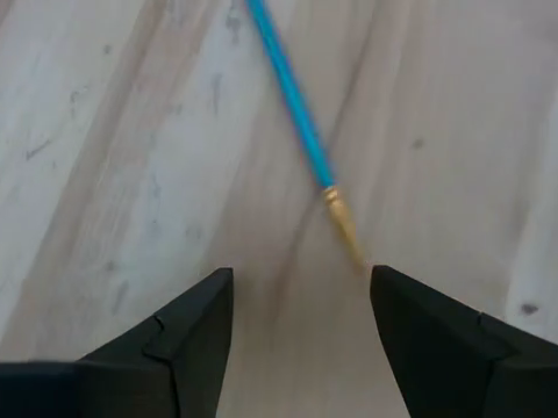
### Taking 20 centimeters as the threshold, is the spot at (11, 186) beyond it from the camera? Reply YES or NO.
NO

### what is distance of the spot at (356, 323) to the camera
11.8 centimeters.

### What's the depth to the spot at (101, 215)?
Estimated at 11.3 centimeters.

### I'd like the distance from the camera to the spot at (100, 188).
Maybe 11.4 centimeters.

